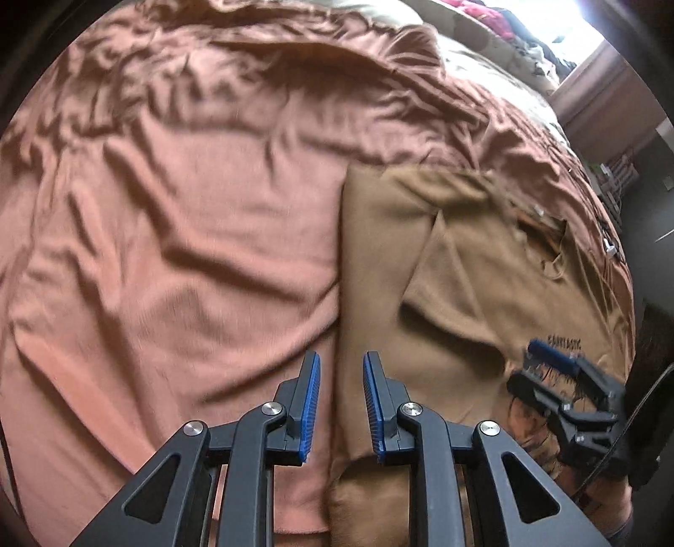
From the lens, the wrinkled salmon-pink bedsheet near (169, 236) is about 14.7cm away.
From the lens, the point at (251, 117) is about 20.1cm away.
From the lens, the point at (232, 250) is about 15.7cm away.
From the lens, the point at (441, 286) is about 18.3cm away.
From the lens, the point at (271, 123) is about 20.5cm away.
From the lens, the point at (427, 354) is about 16.3cm away.
